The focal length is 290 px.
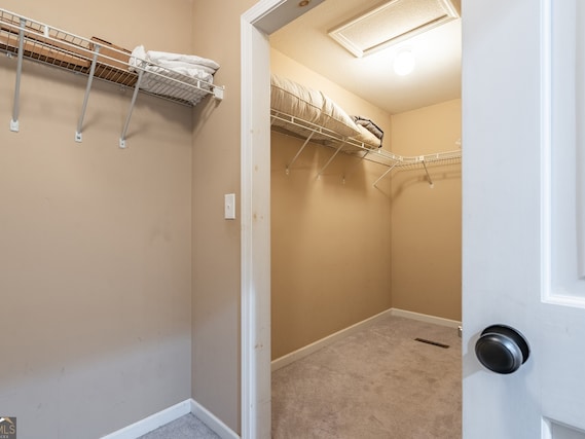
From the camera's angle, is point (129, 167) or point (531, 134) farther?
point (129, 167)

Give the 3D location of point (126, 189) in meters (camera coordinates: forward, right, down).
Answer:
(1.43, -0.84, -0.15)

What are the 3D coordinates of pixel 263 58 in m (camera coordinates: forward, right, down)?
(1.38, -0.14, -0.77)

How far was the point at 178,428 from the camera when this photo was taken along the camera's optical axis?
1.51 m

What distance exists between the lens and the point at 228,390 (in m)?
1.42

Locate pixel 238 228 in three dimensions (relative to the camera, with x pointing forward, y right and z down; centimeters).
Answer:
(138, -26, 4)

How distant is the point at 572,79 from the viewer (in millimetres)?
441

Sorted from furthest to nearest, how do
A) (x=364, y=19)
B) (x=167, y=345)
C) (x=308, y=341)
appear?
(x=308, y=341)
(x=364, y=19)
(x=167, y=345)

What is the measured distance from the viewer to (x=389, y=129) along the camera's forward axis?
3670 millimetres

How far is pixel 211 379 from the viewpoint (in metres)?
1.52

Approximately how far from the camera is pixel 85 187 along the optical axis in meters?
1.30

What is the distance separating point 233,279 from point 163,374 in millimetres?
705

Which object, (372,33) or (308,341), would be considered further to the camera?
(308,341)

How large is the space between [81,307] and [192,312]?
55 cm

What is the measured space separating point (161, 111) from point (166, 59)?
0.32 m

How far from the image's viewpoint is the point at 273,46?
225 centimetres

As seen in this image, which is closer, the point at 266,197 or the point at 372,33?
the point at 266,197

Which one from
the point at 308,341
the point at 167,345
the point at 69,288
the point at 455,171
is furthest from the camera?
the point at 455,171

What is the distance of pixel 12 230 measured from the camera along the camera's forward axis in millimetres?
1128

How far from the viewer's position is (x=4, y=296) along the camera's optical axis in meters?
1.11

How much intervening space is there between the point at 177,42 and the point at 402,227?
117 inches

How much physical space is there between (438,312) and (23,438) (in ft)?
11.3

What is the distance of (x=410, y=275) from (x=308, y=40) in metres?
2.70
